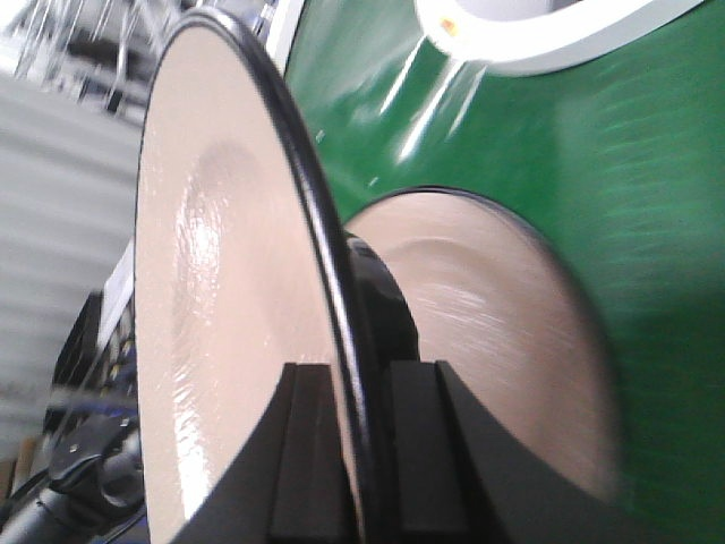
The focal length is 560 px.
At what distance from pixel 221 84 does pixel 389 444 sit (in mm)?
109

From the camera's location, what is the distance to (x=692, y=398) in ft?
1.006

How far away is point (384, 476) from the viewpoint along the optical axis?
83 mm

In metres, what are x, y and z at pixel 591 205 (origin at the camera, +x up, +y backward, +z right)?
(0.035, -0.415, 0.170)

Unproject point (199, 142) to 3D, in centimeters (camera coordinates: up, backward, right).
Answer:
(3.7, -18.9, -5.4)

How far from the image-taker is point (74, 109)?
1.976 metres

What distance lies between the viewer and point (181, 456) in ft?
0.758

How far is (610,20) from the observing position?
1.383 feet

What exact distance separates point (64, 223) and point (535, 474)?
2395 mm

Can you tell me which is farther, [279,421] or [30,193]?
[30,193]

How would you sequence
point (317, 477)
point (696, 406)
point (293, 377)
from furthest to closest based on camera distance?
point (696, 406), point (293, 377), point (317, 477)

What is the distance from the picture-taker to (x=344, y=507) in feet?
0.255

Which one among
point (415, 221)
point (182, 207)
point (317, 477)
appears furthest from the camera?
point (415, 221)

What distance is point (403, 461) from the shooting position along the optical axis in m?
0.086

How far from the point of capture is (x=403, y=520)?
3.02 inches

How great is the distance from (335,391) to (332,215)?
0.108 ft

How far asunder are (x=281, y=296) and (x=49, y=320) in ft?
8.325

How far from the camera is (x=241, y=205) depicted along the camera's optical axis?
18.2 centimetres

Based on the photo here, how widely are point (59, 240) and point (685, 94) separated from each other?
226.9cm

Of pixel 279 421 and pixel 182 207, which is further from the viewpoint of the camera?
pixel 182 207

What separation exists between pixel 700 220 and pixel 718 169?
0.035 meters

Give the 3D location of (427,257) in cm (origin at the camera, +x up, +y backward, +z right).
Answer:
(-0.3, -34.7, 4.1)
